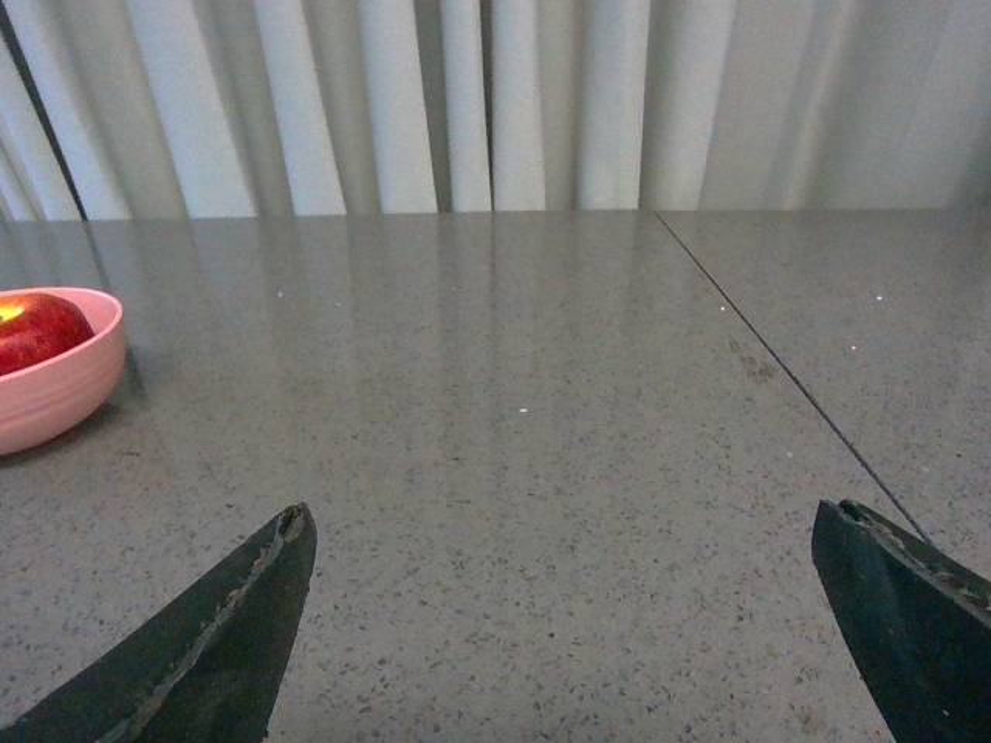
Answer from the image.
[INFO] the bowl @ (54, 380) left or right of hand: left
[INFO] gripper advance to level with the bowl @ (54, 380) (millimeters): 179
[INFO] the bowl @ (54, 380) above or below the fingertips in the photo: above
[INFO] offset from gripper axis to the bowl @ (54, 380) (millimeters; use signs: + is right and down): (-222, 79)
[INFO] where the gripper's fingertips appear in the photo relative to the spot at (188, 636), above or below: above
